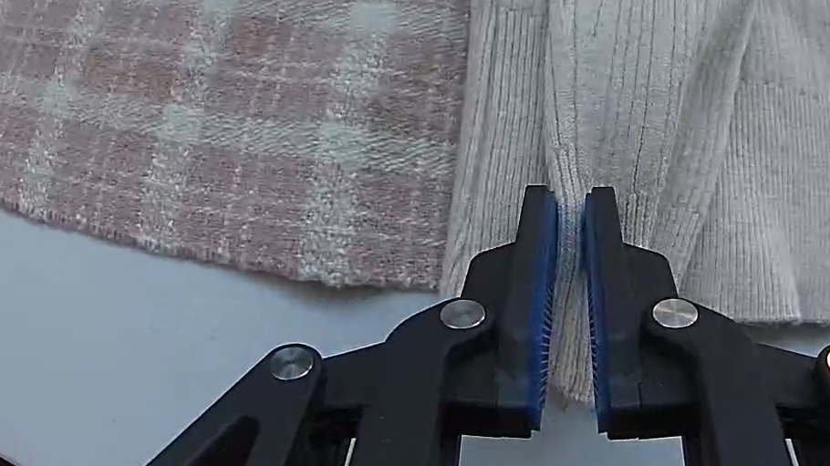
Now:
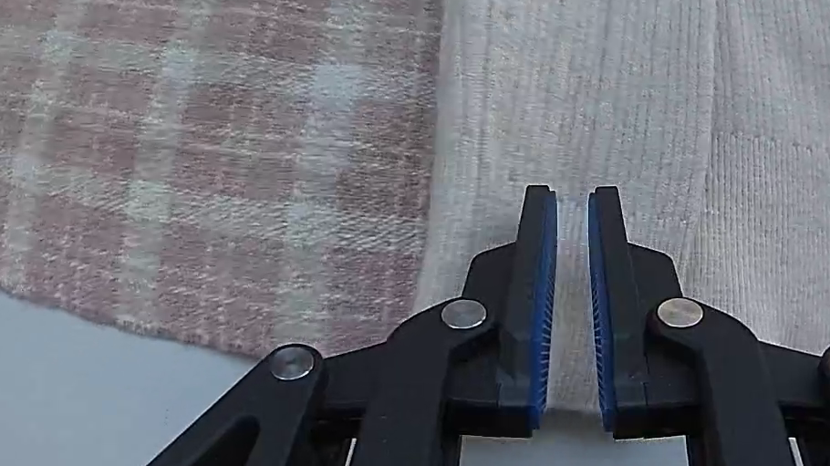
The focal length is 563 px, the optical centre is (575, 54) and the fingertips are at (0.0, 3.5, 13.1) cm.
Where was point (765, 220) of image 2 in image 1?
[776, 160]
